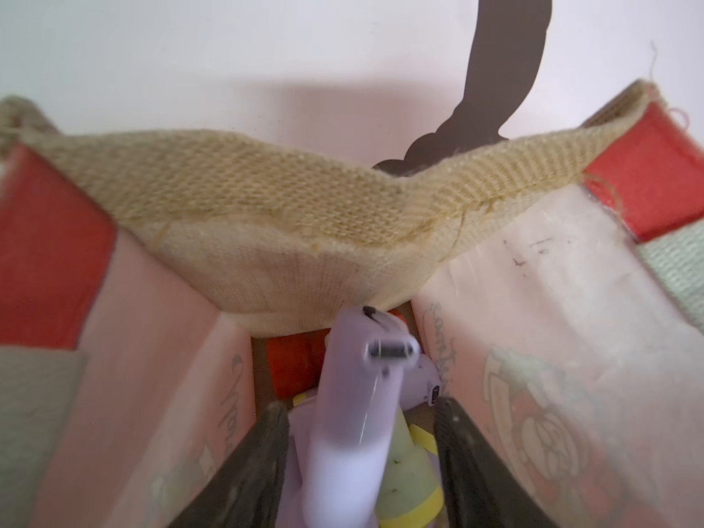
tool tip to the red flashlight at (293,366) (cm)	14
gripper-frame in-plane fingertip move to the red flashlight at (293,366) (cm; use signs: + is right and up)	-5, -9
